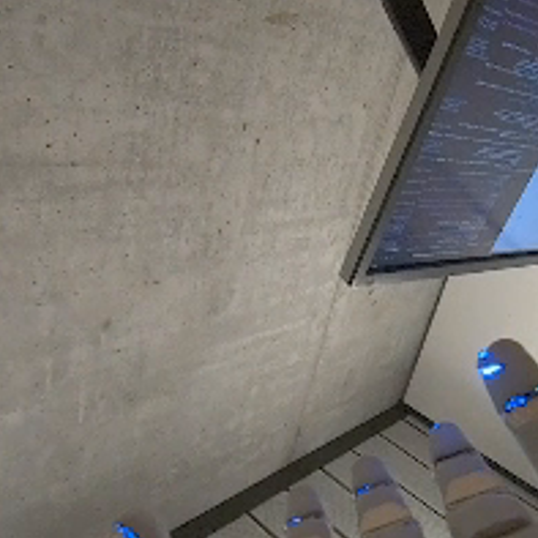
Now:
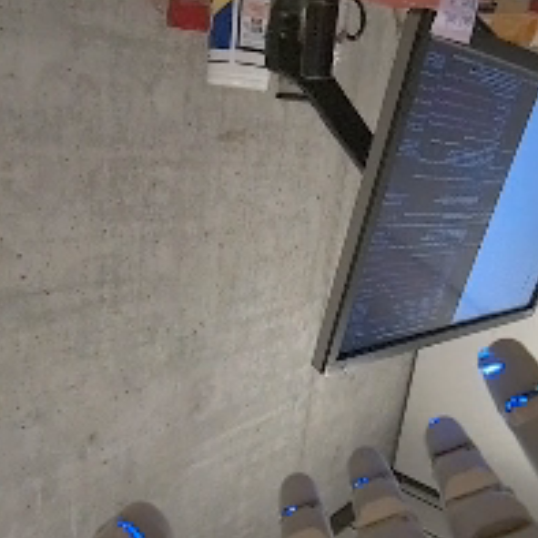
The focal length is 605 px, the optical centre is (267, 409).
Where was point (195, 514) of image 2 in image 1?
[200, 416]
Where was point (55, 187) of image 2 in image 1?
[90, 49]
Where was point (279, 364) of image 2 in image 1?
[303, 277]
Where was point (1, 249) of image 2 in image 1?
[28, 111]
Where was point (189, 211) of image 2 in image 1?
[228, 98]
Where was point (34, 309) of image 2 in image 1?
[57, 182]
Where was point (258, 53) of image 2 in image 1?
out of view
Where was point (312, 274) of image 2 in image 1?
[348, 186]
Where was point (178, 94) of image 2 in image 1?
out of view
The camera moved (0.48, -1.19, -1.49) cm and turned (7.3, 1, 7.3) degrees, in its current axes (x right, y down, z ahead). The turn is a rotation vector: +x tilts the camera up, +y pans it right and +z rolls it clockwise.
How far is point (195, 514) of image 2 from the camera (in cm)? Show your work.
Same point in image 1: (200, 416)
Lens distortion: small, but non-square pixels can throw off triangulation
Depth by eye ≈ 166.2 cm
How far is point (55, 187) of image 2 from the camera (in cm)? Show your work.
Same point in image 1: (90, 49)
Lens distortion: small, but non-square pixels can throw off triangulation
Depth by eye ≈ 105.0 cm
